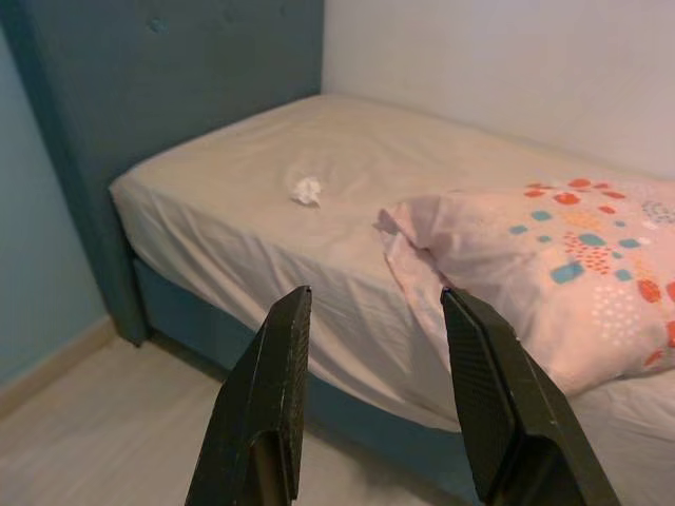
Looking at the picture, what's the actual width of the white tissue at (306, 192)?
A) 5.1 cm B) 8.3 cm
A
What depth would a depth sensor at the camera report for the white tissue at (306, 192)?
A) 80.1 cm B) 174.4 cm
A
